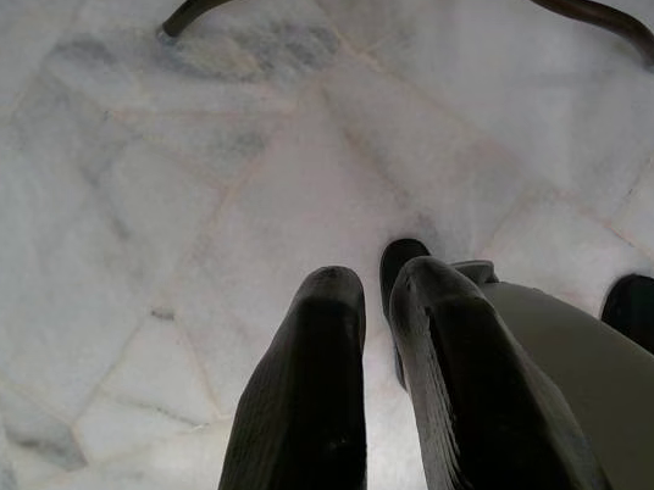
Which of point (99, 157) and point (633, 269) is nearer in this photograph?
point (633, 269)

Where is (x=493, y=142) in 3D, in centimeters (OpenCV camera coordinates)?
(21.4, -13.3, 63.2)

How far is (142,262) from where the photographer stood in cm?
67.7

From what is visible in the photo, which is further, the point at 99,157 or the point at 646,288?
the point at 99,157

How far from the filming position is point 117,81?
68.3 centimetres

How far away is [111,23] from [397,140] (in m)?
0.422

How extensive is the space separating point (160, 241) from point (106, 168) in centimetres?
12.6

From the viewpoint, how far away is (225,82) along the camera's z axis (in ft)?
2.177

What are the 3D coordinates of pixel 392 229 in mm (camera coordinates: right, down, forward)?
(85, -20, 643)

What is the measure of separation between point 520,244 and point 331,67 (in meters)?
0.335

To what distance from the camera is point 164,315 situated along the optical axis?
0.674m

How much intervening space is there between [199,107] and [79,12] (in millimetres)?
220

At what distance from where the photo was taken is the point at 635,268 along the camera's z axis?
2.031 feet

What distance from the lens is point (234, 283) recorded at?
2.173 feet

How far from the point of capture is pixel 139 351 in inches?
26.69

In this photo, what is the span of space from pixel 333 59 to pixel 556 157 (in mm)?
315

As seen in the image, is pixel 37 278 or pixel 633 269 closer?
pixel 633 269

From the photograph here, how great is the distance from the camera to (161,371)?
0.674 meters

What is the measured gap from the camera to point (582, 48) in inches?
24.52

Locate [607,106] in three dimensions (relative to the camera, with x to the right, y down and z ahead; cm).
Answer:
(35.8, -17.7, 62.2)

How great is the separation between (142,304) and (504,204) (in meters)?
0.497
